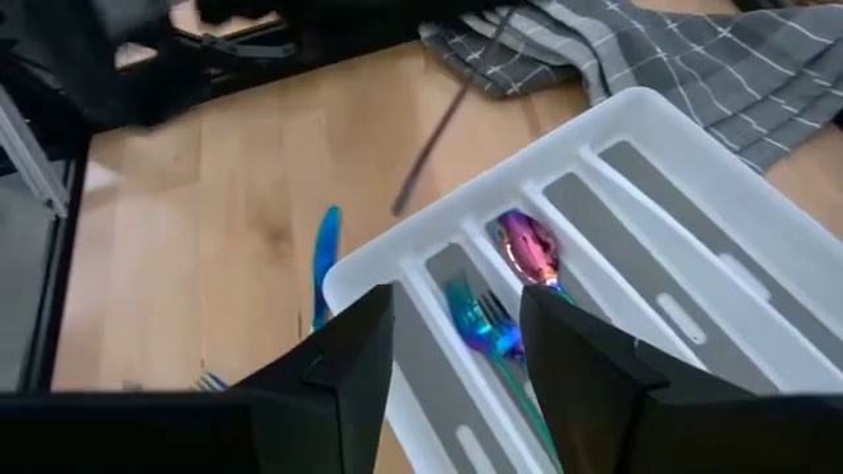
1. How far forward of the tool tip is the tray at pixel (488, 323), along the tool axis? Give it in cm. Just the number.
17.6
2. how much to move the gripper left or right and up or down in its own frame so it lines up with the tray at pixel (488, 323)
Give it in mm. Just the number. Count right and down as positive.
[38, 114]
